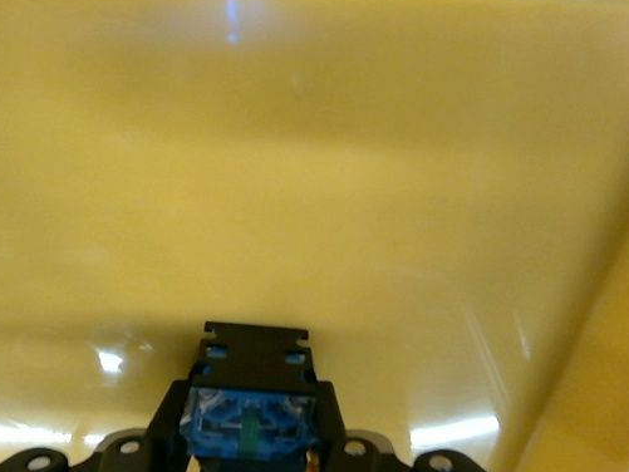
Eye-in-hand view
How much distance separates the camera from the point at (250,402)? About 4.9 inches.
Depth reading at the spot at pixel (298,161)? About 4.9 inches.
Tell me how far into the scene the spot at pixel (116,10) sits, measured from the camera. About 4.1 inches.
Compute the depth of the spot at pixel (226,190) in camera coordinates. About 5.0 inches.
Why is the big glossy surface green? It's yellow, not green.
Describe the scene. A smooth, glossy yellow surface fills most of the view, with bright light reflections on it. At the bottom edge is a black mechanical part with a translucent blue section, likely the gripper. On the right, the yellow surface meets another yellow panel at an angled edge.
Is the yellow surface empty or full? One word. Empty
